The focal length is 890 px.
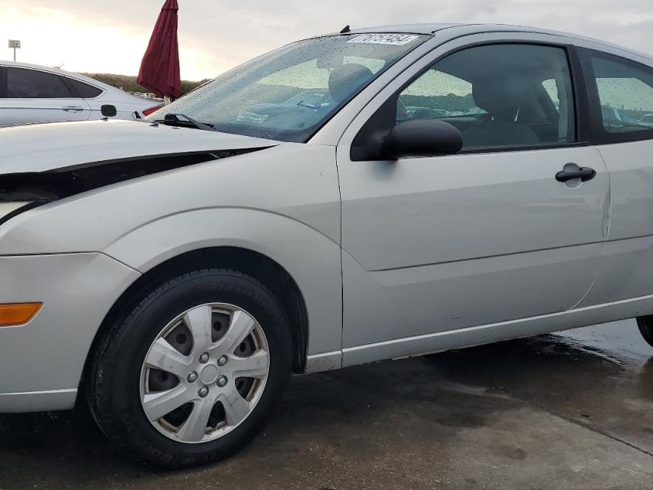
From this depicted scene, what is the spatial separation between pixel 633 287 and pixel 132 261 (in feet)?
8.33

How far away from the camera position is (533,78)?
4.01 m

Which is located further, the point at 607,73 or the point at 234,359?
the point at 607,73

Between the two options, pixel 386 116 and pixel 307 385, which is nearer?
pixel 386 116

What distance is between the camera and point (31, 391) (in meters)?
2.77

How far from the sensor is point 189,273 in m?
2.93

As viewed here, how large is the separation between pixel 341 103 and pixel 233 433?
1293 mm

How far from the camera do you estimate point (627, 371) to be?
4477 millimetres

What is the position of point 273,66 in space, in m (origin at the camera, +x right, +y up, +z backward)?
(-0.25, 0.82, -4.11)

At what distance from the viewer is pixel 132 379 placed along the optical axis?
9.32 ft

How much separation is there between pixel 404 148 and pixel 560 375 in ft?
5.61

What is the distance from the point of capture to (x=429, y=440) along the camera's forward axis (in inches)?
135

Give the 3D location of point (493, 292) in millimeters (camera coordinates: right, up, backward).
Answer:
(688, -196, -3697)

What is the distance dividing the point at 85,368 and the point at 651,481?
198 centimetres

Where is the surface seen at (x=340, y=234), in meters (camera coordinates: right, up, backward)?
(0.05, 0.04, -3.23)

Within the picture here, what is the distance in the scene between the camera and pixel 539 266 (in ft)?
12.5

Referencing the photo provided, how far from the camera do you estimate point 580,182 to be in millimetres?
3897

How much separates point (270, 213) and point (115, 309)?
0.62m

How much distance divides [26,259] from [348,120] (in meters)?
1.29

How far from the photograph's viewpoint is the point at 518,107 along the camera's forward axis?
154 inches

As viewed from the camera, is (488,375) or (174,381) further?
(488,375)
